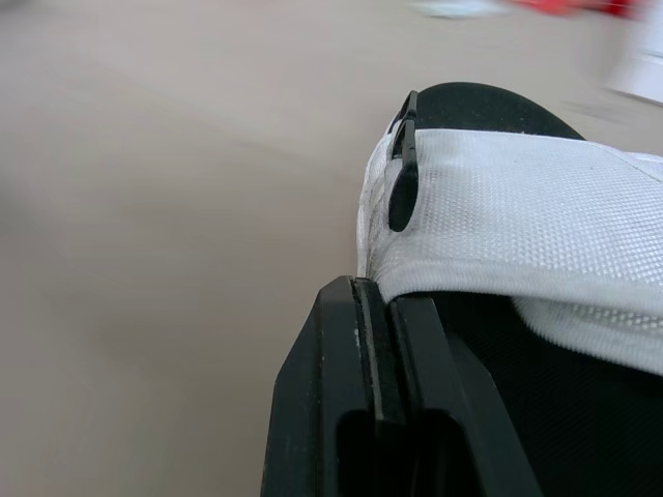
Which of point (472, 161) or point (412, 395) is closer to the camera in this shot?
point (412, 395)

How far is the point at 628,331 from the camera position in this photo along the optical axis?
80 millimetres

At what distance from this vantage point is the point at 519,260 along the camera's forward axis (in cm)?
7.6

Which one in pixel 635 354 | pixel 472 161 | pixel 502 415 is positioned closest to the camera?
pixel 502 415

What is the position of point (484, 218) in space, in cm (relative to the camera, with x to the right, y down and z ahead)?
(3.2, -0.6, 8.6)

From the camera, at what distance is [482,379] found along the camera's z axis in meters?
0.061

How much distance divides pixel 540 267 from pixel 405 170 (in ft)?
0.106

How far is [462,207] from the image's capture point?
8.9 cm

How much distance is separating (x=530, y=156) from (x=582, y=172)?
0.046 ft

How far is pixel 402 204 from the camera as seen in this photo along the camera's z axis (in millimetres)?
84

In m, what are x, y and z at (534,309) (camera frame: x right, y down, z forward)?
(0.043, 0.013, 0.087)

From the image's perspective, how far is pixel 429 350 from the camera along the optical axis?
63 millimetres

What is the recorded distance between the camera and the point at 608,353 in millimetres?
82

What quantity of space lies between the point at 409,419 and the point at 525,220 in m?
0.052

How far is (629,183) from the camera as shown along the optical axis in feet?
0.347

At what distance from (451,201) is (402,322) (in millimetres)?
35

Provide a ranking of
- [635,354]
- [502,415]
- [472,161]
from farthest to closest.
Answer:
[472,161]
[635,354]
[502,415]

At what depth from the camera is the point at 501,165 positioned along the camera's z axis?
0.105m

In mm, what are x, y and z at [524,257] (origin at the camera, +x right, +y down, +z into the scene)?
(37, 2, 77)

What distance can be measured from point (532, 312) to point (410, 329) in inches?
1.43

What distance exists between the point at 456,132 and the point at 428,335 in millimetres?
79

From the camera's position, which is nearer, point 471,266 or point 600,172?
point 471,266
